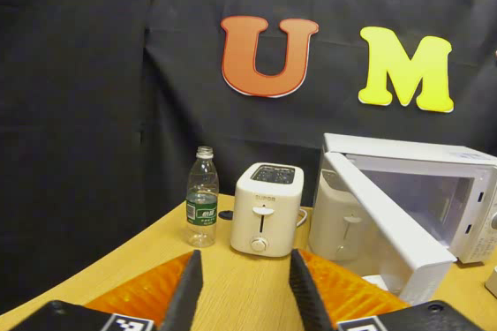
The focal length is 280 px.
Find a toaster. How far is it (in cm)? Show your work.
Pixel: (268, 221)
Opposite edges: (236, 205), (300, 215)
Apparent span = sqrt((300 - 236)**2 + (215 - 205)**2) = 65 px
Physical span ~ 11.2 cm
Depth = focal length * physical span / apparent span = 280 * 11.2 / 65 = 48.2 cm
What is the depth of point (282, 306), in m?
0.324
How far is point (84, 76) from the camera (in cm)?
64.5
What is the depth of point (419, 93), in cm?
77.2
